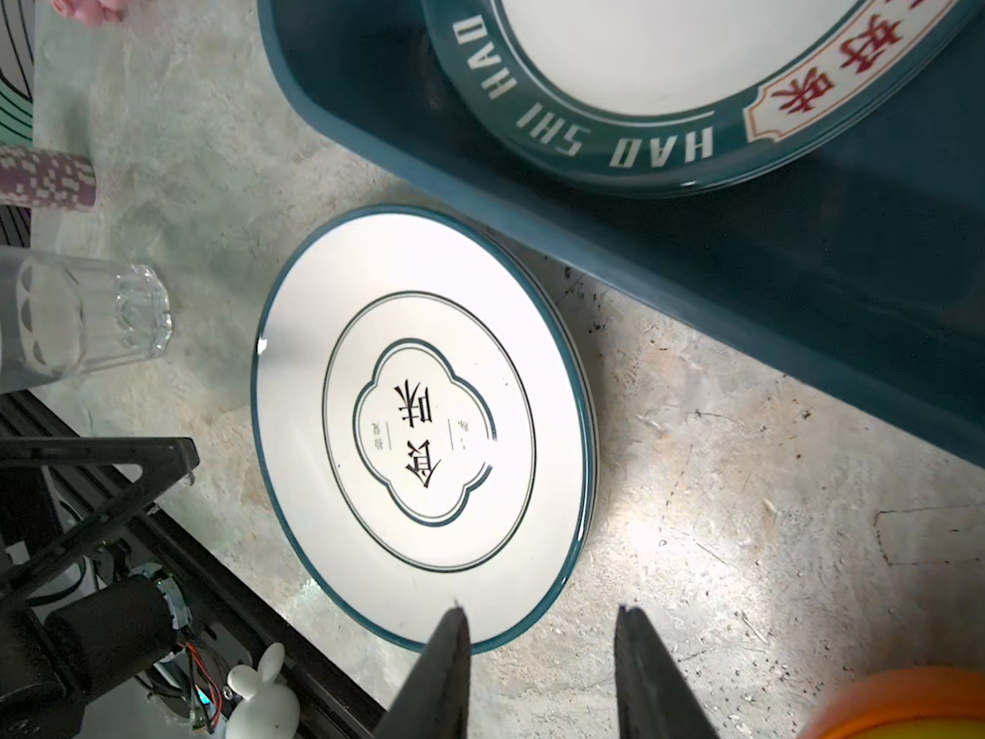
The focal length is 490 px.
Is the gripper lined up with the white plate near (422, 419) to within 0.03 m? No.
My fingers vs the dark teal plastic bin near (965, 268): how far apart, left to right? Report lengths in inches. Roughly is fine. Around 5 in right.
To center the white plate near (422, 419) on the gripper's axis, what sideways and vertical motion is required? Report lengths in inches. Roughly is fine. Move the gripper 2 in left and 2 in down.
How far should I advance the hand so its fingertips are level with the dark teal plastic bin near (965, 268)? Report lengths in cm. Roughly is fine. Roughly 8 cm.
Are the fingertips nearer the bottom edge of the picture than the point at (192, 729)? No.
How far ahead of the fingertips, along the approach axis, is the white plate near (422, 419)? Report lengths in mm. 146 mm more.
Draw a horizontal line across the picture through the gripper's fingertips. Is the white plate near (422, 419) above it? Yes.
